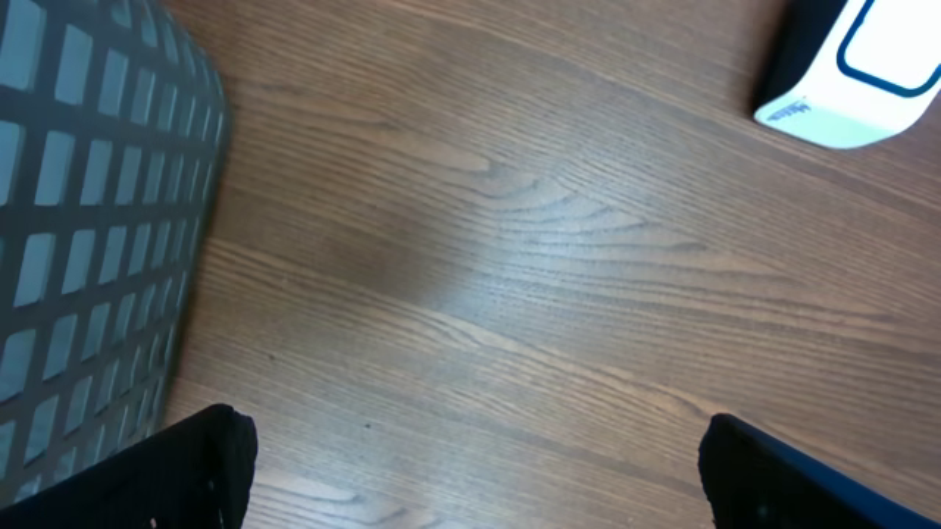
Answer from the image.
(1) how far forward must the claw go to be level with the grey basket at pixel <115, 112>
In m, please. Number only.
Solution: 0.124
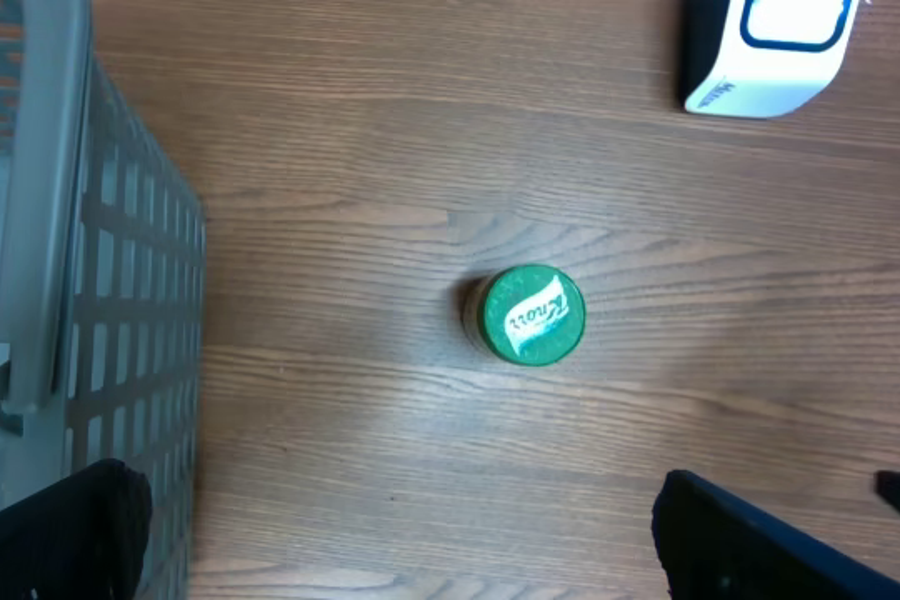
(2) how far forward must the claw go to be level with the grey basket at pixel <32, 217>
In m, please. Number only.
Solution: 0.071
